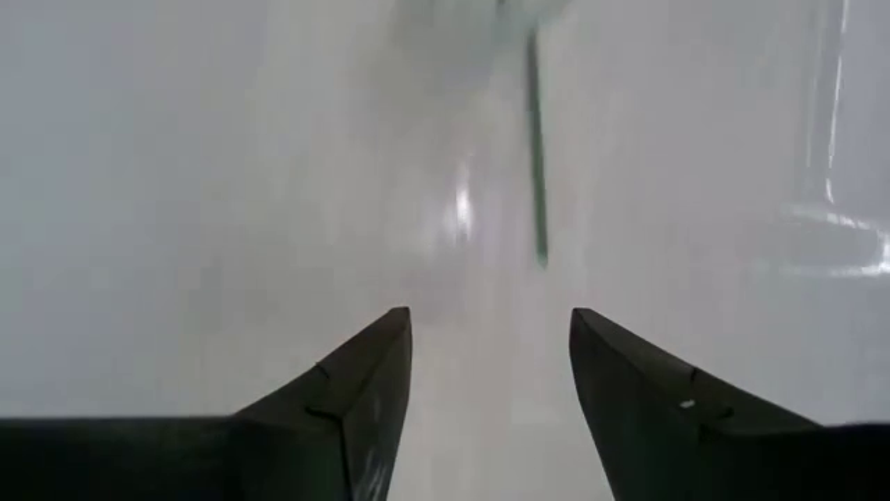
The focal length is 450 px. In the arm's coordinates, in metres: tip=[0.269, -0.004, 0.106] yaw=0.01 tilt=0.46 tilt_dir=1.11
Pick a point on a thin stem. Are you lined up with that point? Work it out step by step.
Thin stem: pixel (536, 139)
Spot straight below the gripper: (423, 303)
Gap right in the image ≈ 0.057 m
Gap up in the image ≈ 0.082 m
Image right, in the arm's axes = (cos(yaw), sin(yaw)) = (cos(0.01), sin(0.01)) = (1.000, 0.010)
Image up, in the arm's axes = (-sin(yaw), cos(yaw)) = (-0.010, 1.000)
Move = gap right × image right + gap up × image up = 0.057 × (1.000, 0.010) + 0.082 × (-0.010, 1.000) = (0.056, 0.083) m
Goal = tip + move = (0.269, -0.004) + (0.056, 0.083) = (0.325, 0.079) m
Length of the move = √(0.056² + 0.083²) = 0.100 m
Lined up (within 0.02 m)? 0.100 ≥ 0.02, so no
